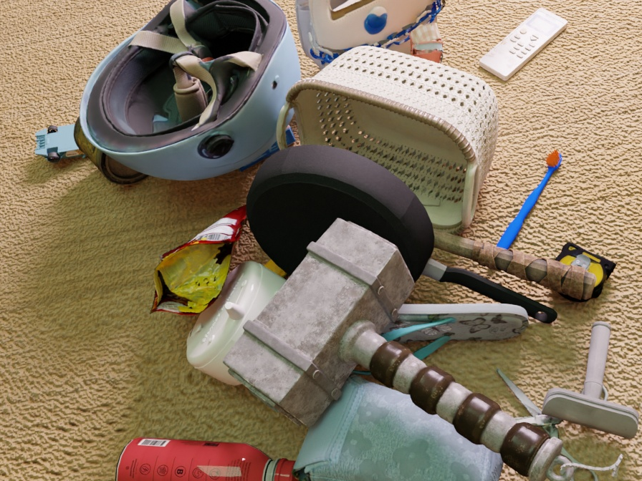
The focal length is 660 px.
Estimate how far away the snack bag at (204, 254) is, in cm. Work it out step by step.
Edge pixels: (244, 206), (152, 311)
True span across the line of sight ~ 15.8 cm
Span in the image = sqrt((244 - 152)**2 + (311 - 206)**2) = 140 px
Distance = focal length * true span / span in the image = 660 * 15.8 / 140 = 74.5 cm
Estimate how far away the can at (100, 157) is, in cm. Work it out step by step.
Edge pixels: (74, 124), (141, 180)
True span across the line of sight ~ 11.7 cm
Span in the image = sqrt((141 - 74)**2 + (180 - 124)**2) = 87 px
Distance = focal length * true span / span in the image = 660 * 11.7 / 87 = 88.8 cm
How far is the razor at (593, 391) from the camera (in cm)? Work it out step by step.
Edge pixels: (600, 321), (601, 431)
True span across the line of sight ~ 11.1 cm
Span in the image = sqrt((601 - 600)**2 + (431 - 321)**2) = 110 px
Distance = focal length * true span / span in the image = 660 * 11.1 / 110 = 66.6 cm
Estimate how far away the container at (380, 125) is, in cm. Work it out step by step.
Edge pixels: (292, 86), (477, 203)
True span across the line of sight ~ 25.7 cm
Span in the image = sqrt((477 - 292)**2 + (203 - 86)**2) = 219 px
Distance = focal length * true span / span in the image = 660 * 25.7 / 219 = 77.5 cm
